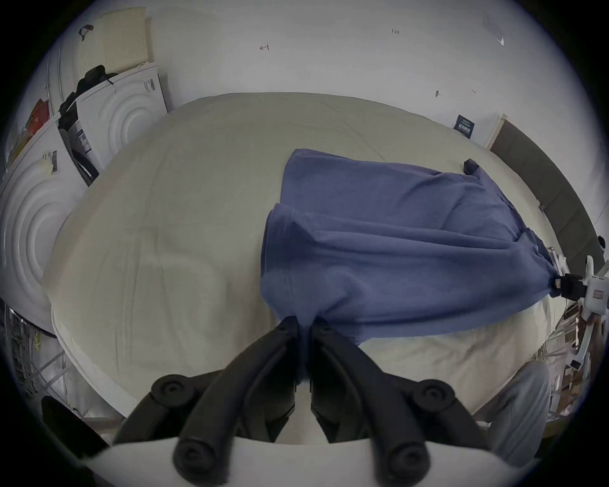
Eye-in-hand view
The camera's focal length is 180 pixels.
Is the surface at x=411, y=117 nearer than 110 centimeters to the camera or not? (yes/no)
Yes.

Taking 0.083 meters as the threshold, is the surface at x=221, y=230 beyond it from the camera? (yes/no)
Yes.

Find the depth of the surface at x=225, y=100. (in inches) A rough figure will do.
About 23 inches.

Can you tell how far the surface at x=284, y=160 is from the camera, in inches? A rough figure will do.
About 10 inches.

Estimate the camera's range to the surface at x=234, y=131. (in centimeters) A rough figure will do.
About 34 centimeters.

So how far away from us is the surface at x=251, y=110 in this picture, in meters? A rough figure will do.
About 0.44 meters.

